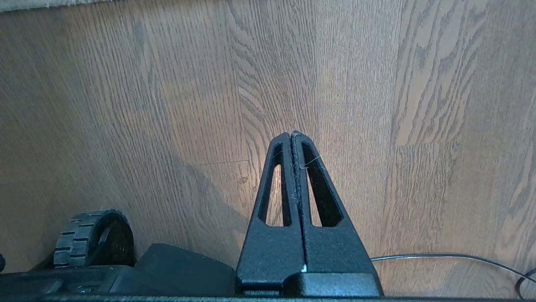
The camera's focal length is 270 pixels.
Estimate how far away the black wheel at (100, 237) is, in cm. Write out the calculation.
Physical size ≈ 12.5 cm
Edges: (57, 239), (132, 237)
Size in the image = √((132 − 57)² + (239 − 237)²) = 75 px
Distance = focal length × physical size ÷ size in the image = 270 × 12.5 ÷ 75 = 45.0 cm
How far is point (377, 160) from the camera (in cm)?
47.7
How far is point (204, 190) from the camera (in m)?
0.508
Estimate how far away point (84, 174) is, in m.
0.496
